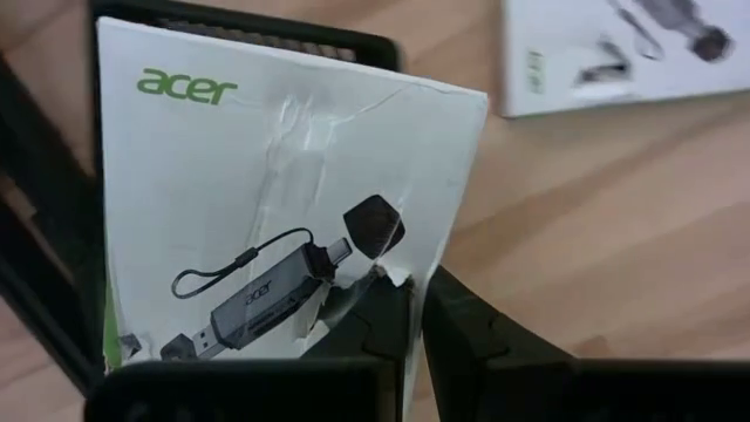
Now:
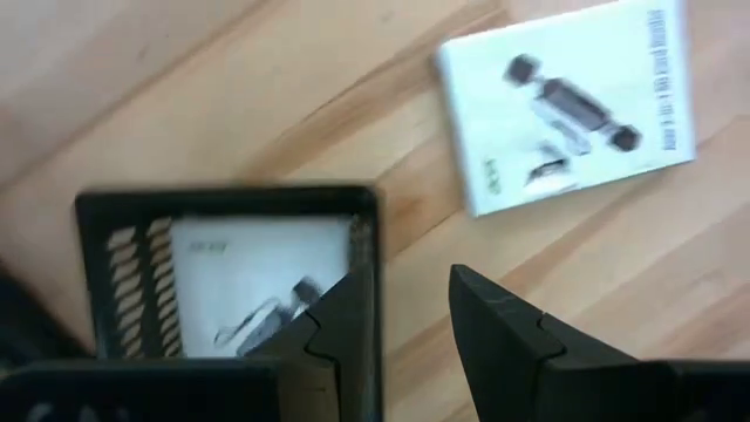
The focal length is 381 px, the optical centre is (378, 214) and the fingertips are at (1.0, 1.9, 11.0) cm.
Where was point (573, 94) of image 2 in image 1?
out of view
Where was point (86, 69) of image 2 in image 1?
out of view
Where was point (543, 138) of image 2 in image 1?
[605, 33]
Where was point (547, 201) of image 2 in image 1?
[599, 111]
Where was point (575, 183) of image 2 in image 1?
[636, 93]
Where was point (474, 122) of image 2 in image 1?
[525, 6]
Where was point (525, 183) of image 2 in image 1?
[573, 84]
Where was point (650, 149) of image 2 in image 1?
[741, 63]
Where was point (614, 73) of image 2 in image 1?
out of view
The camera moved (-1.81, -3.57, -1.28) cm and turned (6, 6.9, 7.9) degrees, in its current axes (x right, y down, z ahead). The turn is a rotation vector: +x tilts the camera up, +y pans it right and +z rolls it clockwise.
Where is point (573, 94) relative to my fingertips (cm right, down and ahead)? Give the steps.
Match in image 1: out of view, so can't triangulate
Depth by eye ≈ 20.5 cm
Right of the camera = (x − centre x) × depth / focal length = (573 − 378) × 20.5 / 381 = 10.5 cm
Down from the camera = (y − centre y) × depth / focal length = (94 − 214) × 20.5 / 381 = -6.5 cm
Offset = (right, down, depth) − fingertips = (10.5, -6.5, 20.5) − (1.0, 1.9, 11.0) = (9.5, -8.4, 9.5) cm
Would the fingertips close on that exact spot? no
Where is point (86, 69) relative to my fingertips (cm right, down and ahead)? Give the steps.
Match in image 1: out of view, so can't triangulate
Depth by eye ≈ 18.8 cm
Right of the camera ≈ -14.6 cm
Down from the camera ≈ -7.3 cm
Offset = (right, down, depth) − fingertips = (-14.6, -7.3, 18.8) − (1.0, 1.9, 11.0) = (-15.6, -9.2, 7.8) cm
Would the fingertips close on that exact spot? no
